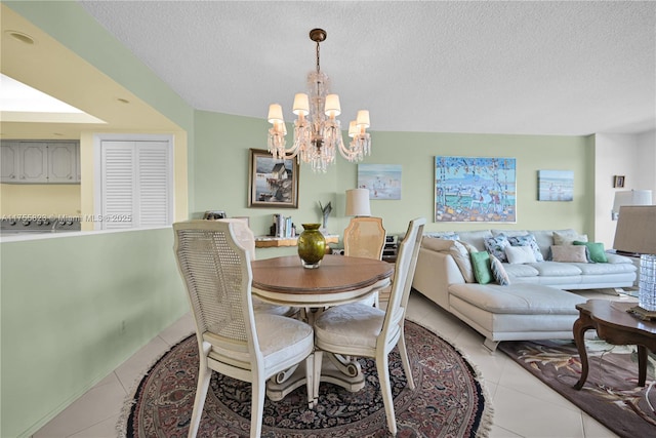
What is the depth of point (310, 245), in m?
1.843
